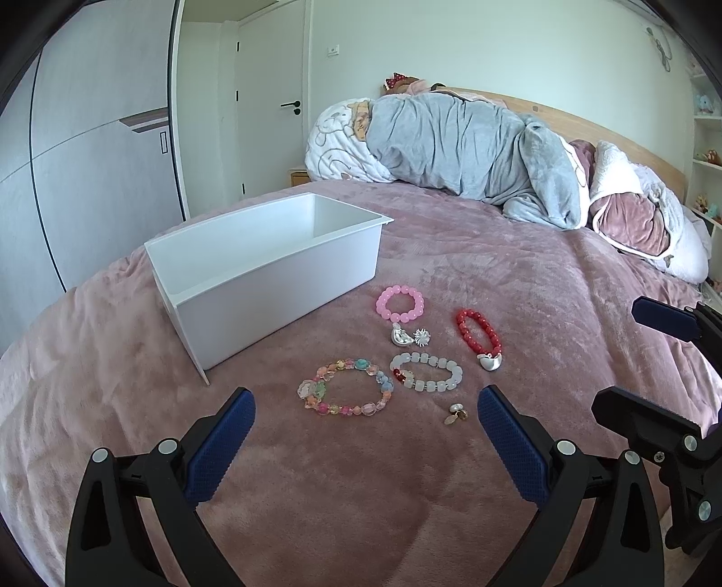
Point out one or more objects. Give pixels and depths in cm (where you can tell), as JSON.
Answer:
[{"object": "white bead bracelet", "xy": [427, 372]}, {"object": "red bead bracelet", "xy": [478, 337]}, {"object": "empty white box", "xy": [270, 270], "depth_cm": 25.5}, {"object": "pink bead bracelet", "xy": [401, 304]}, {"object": "multicolour bracelet", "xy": [344, 393]}]

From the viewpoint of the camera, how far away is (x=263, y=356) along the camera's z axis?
10.85 inches

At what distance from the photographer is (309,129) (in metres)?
1.682

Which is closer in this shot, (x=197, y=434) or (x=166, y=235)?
(x=197, y=434)

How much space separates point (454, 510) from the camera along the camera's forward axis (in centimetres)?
15.2

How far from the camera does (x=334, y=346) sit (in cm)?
29.2

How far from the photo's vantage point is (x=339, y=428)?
212 mm

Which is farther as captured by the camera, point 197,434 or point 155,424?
point 155,424

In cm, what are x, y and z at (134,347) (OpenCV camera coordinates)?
(-28.1, 4.4, 25.2)

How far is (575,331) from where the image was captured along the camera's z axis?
0.936 ft

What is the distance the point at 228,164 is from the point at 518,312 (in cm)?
266.9

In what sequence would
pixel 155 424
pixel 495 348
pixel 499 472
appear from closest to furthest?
1. pixel 499 472
2. pixel 155 424
3. pixel 495 348

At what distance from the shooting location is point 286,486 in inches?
6.65

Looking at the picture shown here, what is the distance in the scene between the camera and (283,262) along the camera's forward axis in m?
0.263

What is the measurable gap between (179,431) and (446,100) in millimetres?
1216

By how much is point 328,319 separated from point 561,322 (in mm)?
307

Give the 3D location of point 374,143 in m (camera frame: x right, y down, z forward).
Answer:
(0.039, -0.611, 0.877)

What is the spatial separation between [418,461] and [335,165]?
1022 mm
